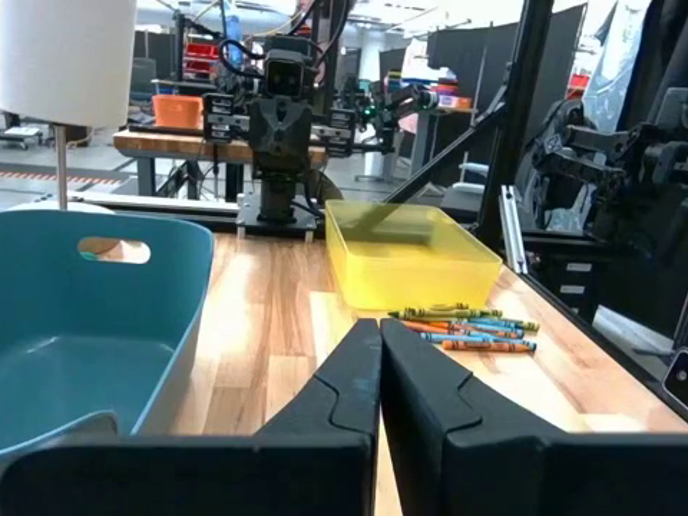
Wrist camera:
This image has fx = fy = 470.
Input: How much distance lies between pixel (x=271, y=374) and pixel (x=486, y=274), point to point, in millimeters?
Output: Close to 278 millimeters.
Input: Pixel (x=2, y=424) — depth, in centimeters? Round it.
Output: 31 centimeters.
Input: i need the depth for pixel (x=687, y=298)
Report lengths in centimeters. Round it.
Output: It's roughly 222 centimeters from the lens.
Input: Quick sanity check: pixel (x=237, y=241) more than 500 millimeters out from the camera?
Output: yep
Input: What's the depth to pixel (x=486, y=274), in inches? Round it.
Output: Roughly 21 inches from the viewpoint.
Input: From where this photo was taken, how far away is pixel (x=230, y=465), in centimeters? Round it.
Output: 4 centimeters from the camera.
